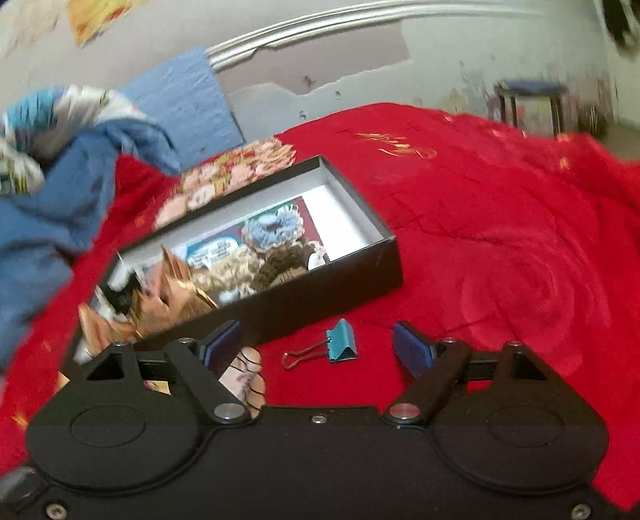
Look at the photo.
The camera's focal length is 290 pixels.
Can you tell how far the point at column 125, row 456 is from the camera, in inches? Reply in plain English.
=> The point at column 125, row 456 lies at roughly 1.4 inches from the camera.
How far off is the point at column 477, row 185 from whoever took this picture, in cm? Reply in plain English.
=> Along the camera's viewing axis, the point at column 477, row 185 is 26.6 centimeters out.
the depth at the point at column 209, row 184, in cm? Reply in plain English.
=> Looking through the camera, the point at column 209, row 184 is about 57.2 centimeters away.
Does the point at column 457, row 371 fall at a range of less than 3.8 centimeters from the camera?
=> no
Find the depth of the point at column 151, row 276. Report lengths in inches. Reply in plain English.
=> Seen from the camera, the point at column 151, row 276 lies at a depth of 13.1 inches.
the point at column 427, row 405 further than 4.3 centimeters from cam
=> yes
